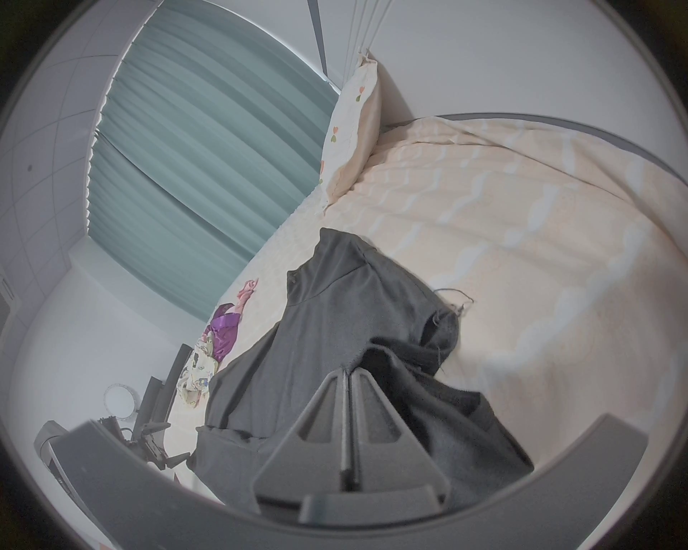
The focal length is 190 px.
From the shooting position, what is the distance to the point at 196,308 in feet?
7.029

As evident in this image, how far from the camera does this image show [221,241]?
5.209 ft

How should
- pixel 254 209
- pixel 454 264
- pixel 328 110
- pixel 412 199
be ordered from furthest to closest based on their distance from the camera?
pixel 254 209 > pixel 328 110 > pixel 412 199 > pixel 454 264

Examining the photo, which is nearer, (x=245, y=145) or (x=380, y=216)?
(x=380, y=216)

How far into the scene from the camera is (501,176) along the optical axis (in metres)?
0.138

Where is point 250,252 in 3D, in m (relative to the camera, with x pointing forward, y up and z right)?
(1.721, 0.220, -0.918)

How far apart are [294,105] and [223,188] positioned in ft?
2.856

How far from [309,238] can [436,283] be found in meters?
0.389

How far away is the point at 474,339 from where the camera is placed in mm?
98

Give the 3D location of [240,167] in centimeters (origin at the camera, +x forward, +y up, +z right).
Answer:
(123.5, 85.3, -81.2)

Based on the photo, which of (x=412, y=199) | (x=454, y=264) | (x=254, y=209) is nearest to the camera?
(x=454, y=264)

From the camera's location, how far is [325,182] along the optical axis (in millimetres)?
486

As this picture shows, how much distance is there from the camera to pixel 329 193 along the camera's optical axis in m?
0.473

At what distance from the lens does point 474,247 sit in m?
0.130

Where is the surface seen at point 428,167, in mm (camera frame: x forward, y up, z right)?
(256, 172, 137)

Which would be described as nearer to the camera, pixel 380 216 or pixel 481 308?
pixel 481 308

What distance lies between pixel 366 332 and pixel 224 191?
173.5cm

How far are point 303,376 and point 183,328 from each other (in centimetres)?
313.5

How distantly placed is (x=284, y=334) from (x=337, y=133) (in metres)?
0.491

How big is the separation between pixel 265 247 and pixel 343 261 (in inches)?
40.33

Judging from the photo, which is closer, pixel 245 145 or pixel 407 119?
pixel 407 119

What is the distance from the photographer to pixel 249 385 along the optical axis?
0.865ft

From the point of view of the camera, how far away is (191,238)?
1.522 meters
